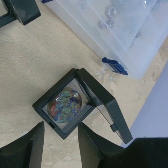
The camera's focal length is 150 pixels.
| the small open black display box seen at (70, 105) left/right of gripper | right |
